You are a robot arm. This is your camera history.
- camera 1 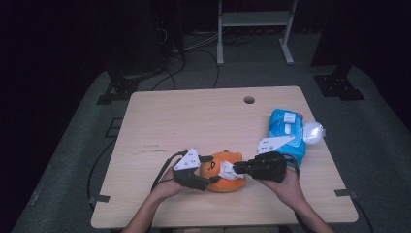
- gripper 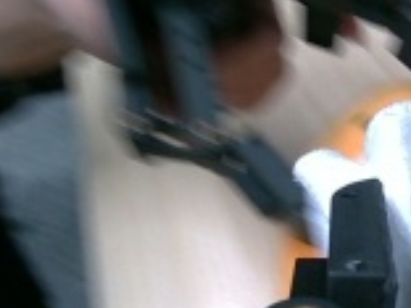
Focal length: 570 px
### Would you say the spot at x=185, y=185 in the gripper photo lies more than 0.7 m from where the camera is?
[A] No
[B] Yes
[A] No

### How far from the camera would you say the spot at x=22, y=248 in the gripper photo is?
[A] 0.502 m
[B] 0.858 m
[A] 0.502 m

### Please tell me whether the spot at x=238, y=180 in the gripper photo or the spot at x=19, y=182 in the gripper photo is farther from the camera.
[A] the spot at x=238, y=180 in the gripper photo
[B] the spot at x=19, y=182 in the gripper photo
[B] the spot at x=19, y=182 in the gripper photo

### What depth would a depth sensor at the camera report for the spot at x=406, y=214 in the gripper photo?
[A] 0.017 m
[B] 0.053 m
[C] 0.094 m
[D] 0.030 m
[C] 0.094 m

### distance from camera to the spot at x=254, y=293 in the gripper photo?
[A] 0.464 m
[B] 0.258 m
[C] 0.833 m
[B] 0.258 m

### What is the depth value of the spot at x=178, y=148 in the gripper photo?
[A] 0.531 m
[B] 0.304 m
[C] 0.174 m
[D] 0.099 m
[C] 0.174 m

